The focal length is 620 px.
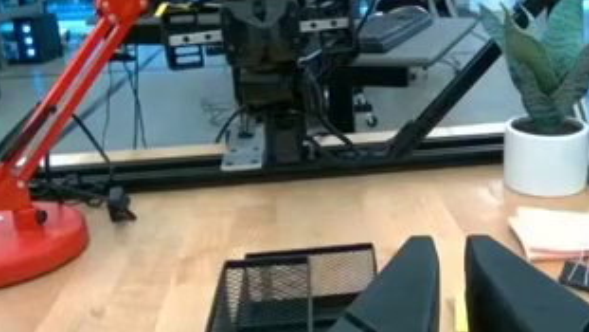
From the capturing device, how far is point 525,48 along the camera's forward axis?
0.622 m

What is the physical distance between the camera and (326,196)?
70.9 centimetres

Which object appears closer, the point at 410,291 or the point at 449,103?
the point at 410,291

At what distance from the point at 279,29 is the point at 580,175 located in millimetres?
369

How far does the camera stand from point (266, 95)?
0.753m

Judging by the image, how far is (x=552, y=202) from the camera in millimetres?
639

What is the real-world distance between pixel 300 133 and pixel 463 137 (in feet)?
0.720

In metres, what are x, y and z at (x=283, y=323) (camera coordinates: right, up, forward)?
(-0.007, -0.117, 0.467)

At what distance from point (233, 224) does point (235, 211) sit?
0.033 metres

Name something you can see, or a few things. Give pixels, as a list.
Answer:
- black mesh organizer (285, 302)

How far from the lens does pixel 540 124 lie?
0.667m

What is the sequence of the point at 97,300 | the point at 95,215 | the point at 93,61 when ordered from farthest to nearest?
1. the point at 95,215
2. the point at 93,61
3. the point at 97,300

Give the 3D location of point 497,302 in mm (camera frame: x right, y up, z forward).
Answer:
(28, -19, 81)

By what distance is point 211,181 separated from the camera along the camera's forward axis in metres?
0.765

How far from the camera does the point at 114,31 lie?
62.6 centimetres

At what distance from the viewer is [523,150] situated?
2.146ft

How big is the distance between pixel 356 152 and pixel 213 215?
20.3 centimetres

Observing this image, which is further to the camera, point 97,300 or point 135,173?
point 135,173
